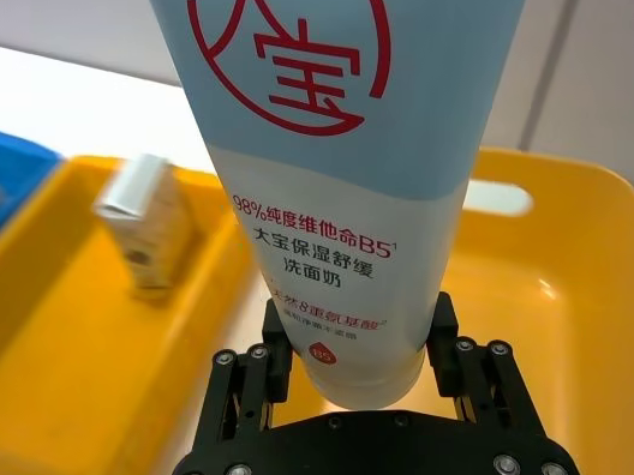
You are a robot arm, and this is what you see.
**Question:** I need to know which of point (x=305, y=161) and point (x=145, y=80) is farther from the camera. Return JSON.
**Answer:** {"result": "point (x=145, y=80)"}

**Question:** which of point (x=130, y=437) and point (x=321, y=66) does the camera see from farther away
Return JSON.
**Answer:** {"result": "point (x=130, y=437)"}

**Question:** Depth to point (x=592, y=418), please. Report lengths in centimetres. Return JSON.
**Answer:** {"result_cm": 28.6}

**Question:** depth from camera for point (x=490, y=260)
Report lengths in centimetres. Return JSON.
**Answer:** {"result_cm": 39.3}

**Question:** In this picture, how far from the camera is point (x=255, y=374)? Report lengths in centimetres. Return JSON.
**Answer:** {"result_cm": 14.5}

